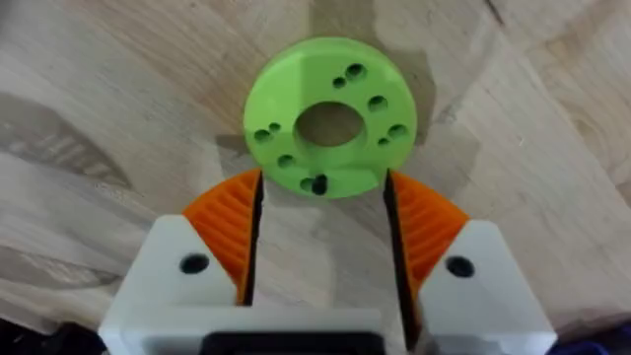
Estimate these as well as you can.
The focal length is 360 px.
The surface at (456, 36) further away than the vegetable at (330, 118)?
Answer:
nope
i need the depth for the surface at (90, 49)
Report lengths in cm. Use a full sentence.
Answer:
The surface at (90, 49) appears at a camera distance of 18.0 centimetres.
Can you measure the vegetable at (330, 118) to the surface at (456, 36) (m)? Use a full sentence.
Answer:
A straight line from the vegetable at (330, 118) to the surface at (456, 36) would be 0.075 metres long.
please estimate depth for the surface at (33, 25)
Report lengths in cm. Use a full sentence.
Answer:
Relative to the camera, the surface at (33, 25) sits at a depth of 17.3 centimetres.
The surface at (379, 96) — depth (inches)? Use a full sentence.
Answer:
The distance between the lens and the surface at (379, 96) is 7.1 inches.
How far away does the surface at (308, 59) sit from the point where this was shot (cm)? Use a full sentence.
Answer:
From the viewpoint of this photo, the surface at (308, 59) is 16.1 centimetres away.
